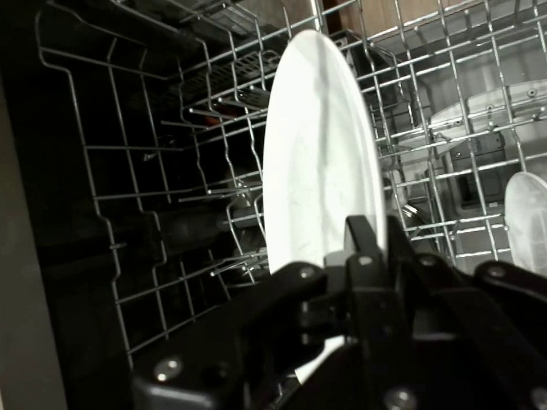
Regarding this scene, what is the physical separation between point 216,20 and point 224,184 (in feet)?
0.676

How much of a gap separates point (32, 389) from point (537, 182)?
377 mm

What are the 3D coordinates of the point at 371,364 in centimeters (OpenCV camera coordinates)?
(1.8, 2.9, 7.6)

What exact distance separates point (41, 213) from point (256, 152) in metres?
0.247

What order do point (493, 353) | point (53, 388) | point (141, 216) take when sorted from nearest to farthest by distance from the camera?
point (493, 353)
point (53, 388)
point (141, 216)

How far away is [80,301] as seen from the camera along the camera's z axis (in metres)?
0.428

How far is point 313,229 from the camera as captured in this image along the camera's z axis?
255 mm

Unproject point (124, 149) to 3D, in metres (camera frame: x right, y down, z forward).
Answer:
(-0.178, -0.067, 0.514)

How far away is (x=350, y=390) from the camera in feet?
0.263

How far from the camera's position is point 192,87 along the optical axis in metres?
0.583

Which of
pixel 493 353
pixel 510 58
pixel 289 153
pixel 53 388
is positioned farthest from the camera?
pixel 510 58

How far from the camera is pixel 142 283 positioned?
494 mm

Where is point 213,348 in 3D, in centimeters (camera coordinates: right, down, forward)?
(-1.3, 3.1, 9.2)

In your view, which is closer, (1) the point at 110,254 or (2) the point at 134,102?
(1) the point at 110,254

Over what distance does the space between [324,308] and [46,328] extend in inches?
10.46

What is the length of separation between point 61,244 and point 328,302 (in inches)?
14.75

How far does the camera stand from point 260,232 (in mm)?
547

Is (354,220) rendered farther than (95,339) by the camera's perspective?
No

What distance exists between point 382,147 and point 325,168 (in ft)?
0.894

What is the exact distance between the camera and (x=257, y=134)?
54.9 cm

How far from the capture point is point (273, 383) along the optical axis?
0.113m

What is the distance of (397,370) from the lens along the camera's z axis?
7.4cm

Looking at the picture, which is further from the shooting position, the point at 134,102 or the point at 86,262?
the point at 134,102
